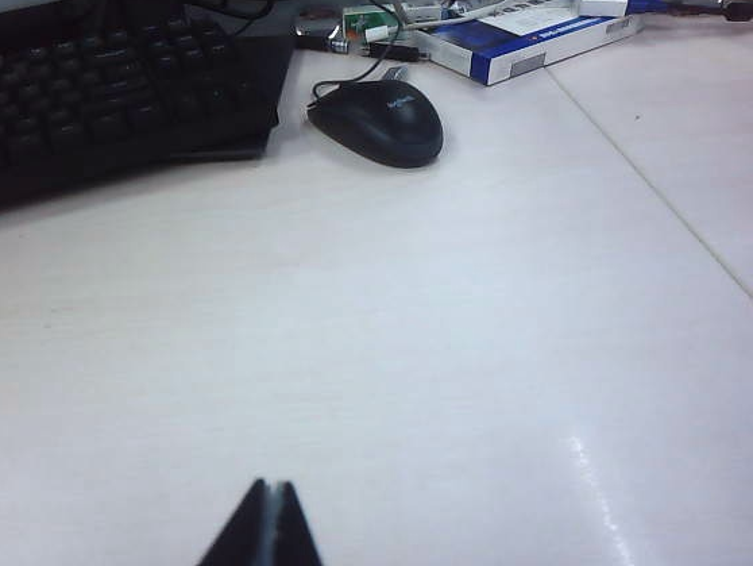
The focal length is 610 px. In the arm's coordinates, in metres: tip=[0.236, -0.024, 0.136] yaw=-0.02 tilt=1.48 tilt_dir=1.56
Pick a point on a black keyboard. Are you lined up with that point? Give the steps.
Black keyboard: at (53, 95)
Going straight down, the gripper lands: below the picture
Offset right in the picture ~ -0.181 m
Offset up in the picture ~ 0.329 m
Picture right, in the arm's axes = (cos(yaw), sin(yaw)) = (cos(-0.02), sin(-0.02)) = (1.000, -0.020)
Picture up, in the arm's axes = (-sin(yaw), cos(yaw)) = (0.020, 1.000)
Move = offset right * picture right + offset up * picture up = -0.181 * (1.000, -0.020) + 0.329 * (0.020, 1.000) = (-0.174, 0.333) m
Target = tip + move = (0.236, -0.024) + (-0.174, 0.333) = (0.062, 0.309) m
Length of the move = sqrt((-0.174)**2 + 0.333**2) = 0.376 m
Lined up (within 0.02 m)? 0.376 >= 0.02, so no
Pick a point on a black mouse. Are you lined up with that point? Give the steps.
Black mouse: at (382, 123)
Going straight down, the gripper lands: below the picture
Offset right in the picture ~ 0.033 m
Offset up in the picture ~ 0.310 m
Picture right, in the arm's axes = (cos(yaw), sin(yaw)) = (cos(-0.02), sin(-0.02)) = (1.000, -0.020)
Picture up, in the arm's axes = (-sin(yaw), cos(yaw)) = (0.020, 1.000)
Move = offset right * picture right + offset up * picture up = 0.033 * (1.000, -0.020) + 0.310 * (0.020, 1.000) = (0.039, 0.309) m
Target = tip + move = (0.236, -0.024) + (0.039, 0.309) = (0.275, 0.285) m
Length of the move = sqrt(0.039**2 + 0.309**2) = 0.311 m
Lined up (within 0.02 m)? 0.311 >= 0.02, so no
